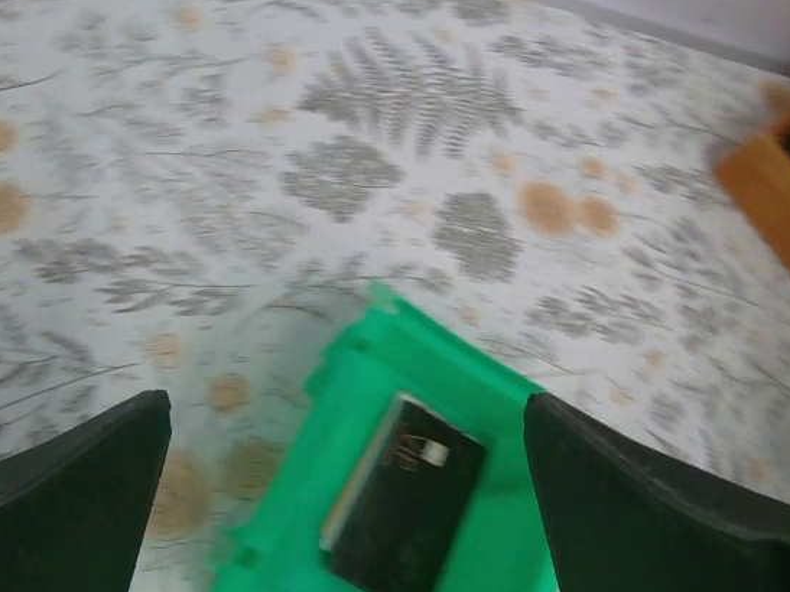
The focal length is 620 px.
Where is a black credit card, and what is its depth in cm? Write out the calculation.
Position in the image: (393, 536)
Edges: (363, 590), (454, 427)
Span in pixels = sqrt((454 - 363)^2 + (590 - 427)^2) = 187 px
Actual span: about 9.2 cm
Distance = focal length * actual span / span in pixels = 620 * 9.2 / 187 = 30.5 cm
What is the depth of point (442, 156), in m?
0.391
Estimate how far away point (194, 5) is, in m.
0.367
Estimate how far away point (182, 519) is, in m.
0.279
